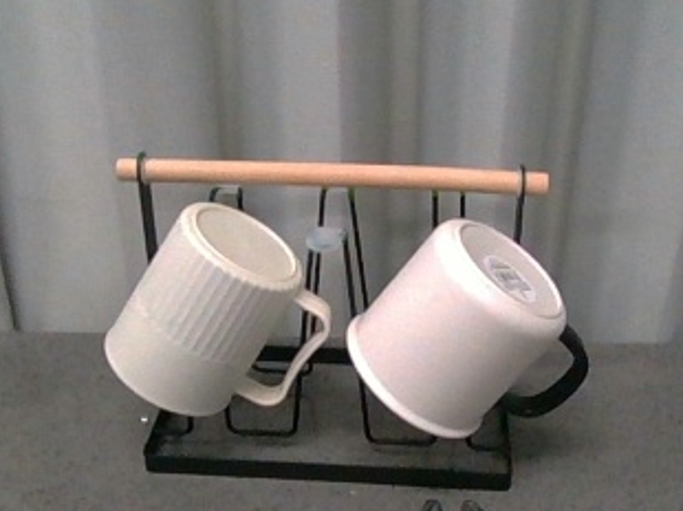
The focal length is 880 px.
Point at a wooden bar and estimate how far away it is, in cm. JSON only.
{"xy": [161, 170], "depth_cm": 51.0}
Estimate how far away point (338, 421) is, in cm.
58.2
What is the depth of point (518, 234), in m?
0.517
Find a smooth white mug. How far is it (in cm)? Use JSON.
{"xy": [470, 313], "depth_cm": 43.7}
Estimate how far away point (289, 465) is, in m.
0.531
